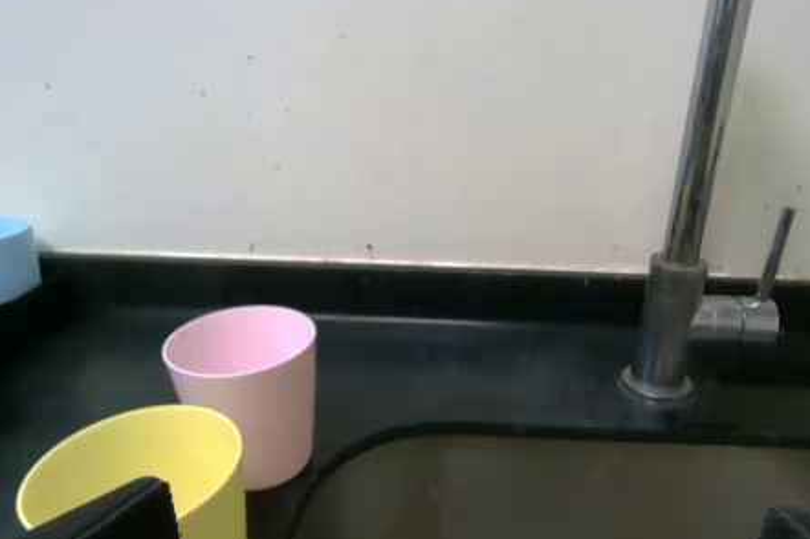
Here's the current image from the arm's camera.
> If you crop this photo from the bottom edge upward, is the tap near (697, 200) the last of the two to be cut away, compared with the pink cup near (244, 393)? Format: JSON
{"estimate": "yes"}
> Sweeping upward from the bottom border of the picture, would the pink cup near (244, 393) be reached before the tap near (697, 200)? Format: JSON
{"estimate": "yes"}
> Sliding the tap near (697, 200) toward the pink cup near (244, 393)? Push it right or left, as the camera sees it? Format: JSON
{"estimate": "left"}
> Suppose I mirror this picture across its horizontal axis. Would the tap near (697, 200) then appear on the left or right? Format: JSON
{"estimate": "right"}
